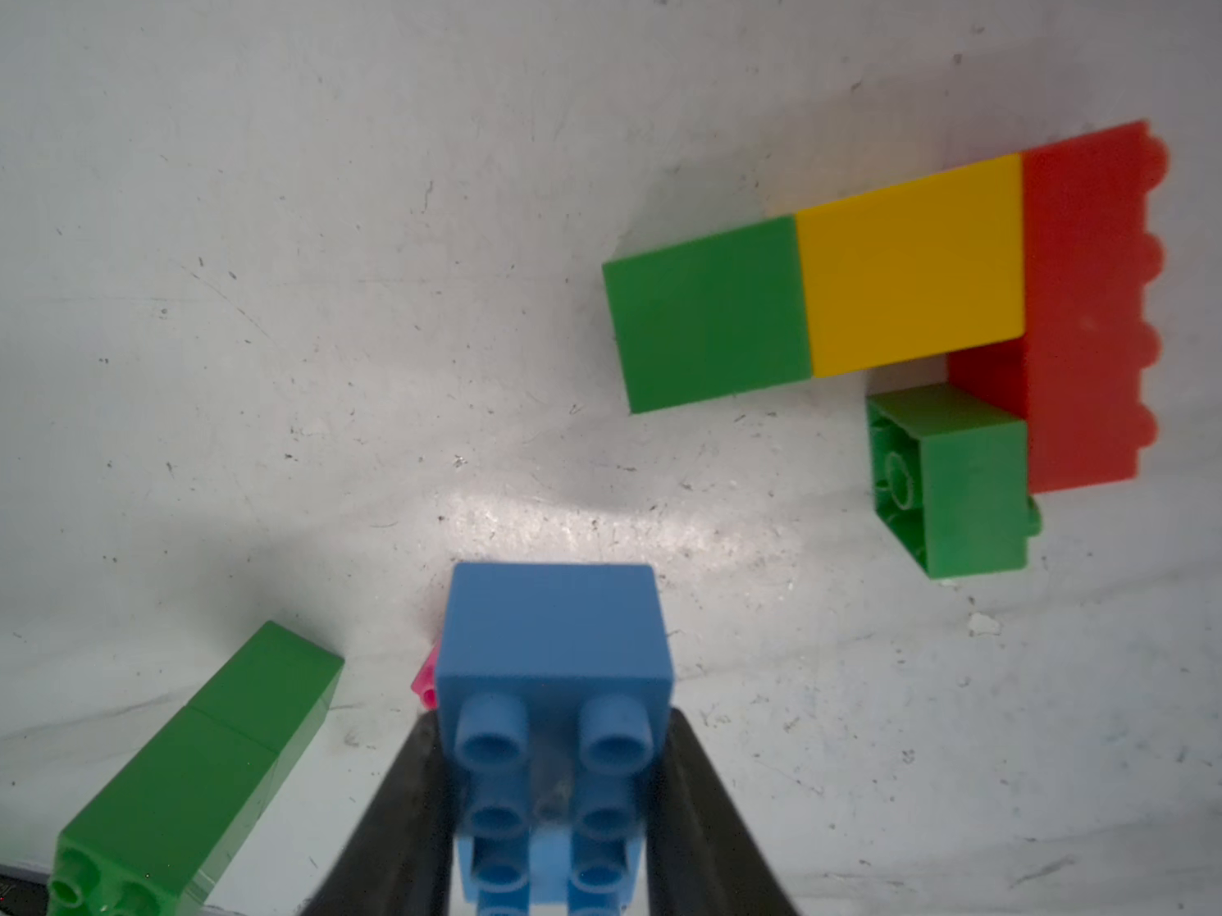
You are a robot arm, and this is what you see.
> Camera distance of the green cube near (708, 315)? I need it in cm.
11.5 cm
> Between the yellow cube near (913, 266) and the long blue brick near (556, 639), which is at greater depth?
the yellow cube
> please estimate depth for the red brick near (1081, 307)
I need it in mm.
104 mm
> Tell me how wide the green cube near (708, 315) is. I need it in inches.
1.5 in
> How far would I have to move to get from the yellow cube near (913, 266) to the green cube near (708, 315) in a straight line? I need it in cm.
3.9 cm
